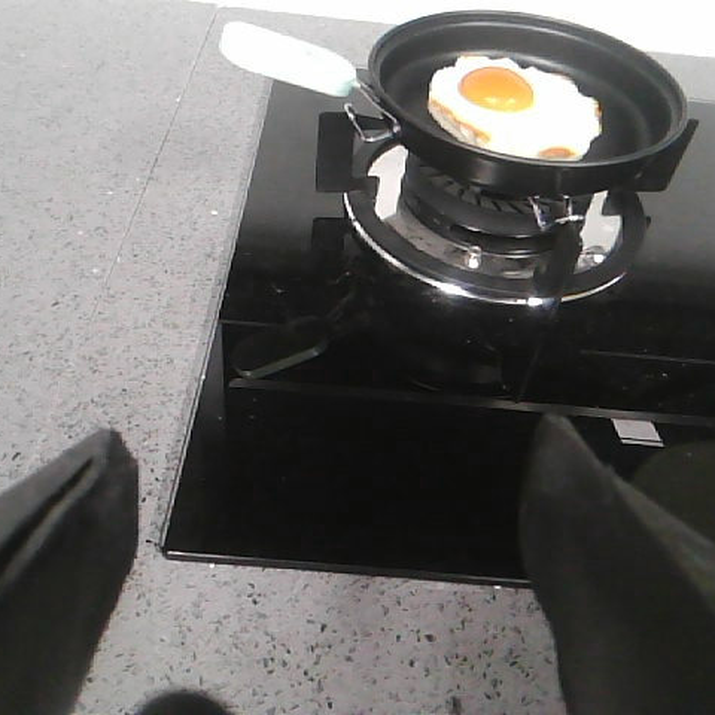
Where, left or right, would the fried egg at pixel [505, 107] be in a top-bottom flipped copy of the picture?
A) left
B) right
B)
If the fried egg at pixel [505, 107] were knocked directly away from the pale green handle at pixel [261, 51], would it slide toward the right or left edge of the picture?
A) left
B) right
B)
